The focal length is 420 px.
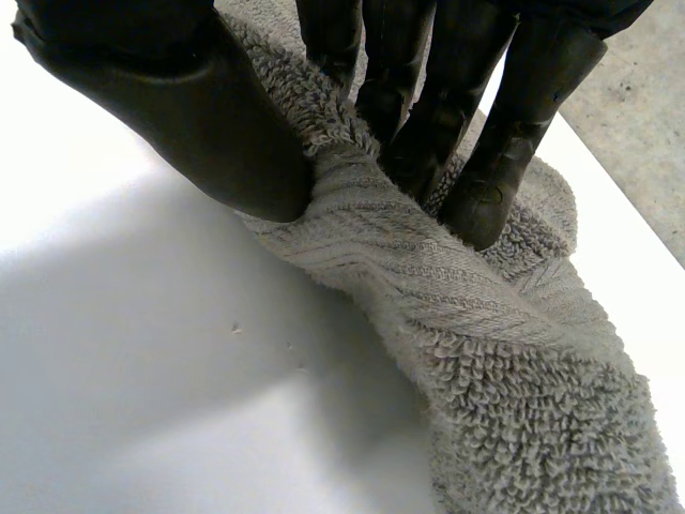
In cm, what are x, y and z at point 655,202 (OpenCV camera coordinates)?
(41.7, -6.7, 54.9)

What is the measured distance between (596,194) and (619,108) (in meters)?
0.160

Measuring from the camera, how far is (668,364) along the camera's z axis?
34.6cm

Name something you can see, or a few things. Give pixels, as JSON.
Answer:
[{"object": "towel", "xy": [450, 301]}]

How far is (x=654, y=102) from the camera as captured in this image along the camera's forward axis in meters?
0.526

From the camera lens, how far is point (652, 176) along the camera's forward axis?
545 mm

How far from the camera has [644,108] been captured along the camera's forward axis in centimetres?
53.3

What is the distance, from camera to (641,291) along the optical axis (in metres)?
0.400

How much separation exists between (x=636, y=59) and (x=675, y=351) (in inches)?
14.76

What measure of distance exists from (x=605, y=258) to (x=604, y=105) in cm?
29.3

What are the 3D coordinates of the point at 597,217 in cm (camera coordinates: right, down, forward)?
(26.9, -3.7, 43.4)

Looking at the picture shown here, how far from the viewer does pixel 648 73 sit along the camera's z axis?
523 millimetres

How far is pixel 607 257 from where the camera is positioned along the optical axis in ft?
1.275

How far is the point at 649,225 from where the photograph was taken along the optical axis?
56.0 cm
